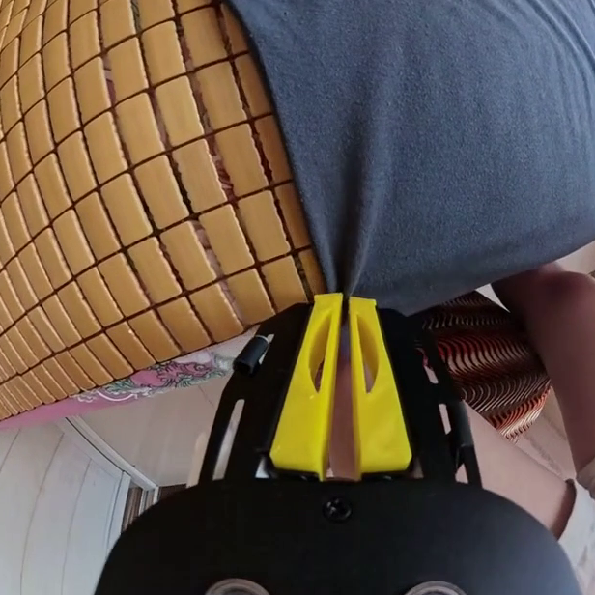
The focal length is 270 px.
So how far away from us is the gray t-shirt near column 441, row 74 in this picture?
12.0 centimeters

I need the actual distance from the gray t-shirt near column 441, row 74 to the spot at pixel column 140, row 154, not the on-screen one.
18.7 centimeters

Work out whether the spot at pixel column 200, row 257 or the spot at pixel column 359, row 145 is the more distant one.
the spot at pixel column 200, row 257

